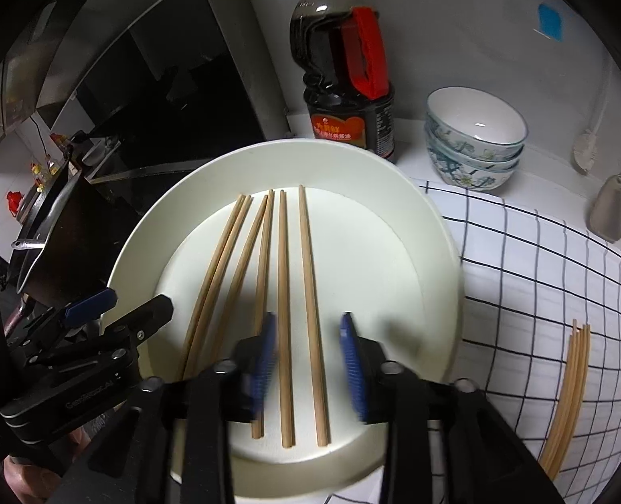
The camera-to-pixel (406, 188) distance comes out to 168 millimeters.
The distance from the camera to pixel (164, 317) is 134 millimeters.
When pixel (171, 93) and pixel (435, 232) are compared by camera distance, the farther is pixel (171, 93).
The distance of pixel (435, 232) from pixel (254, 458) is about 206 millimeters.
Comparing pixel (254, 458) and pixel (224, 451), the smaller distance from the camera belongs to pixel (224, 451).
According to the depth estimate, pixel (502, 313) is 171 millimeters from the camera.
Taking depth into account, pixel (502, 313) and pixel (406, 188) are 147 millimeters apart.
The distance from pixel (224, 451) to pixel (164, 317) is 117 millimeters.
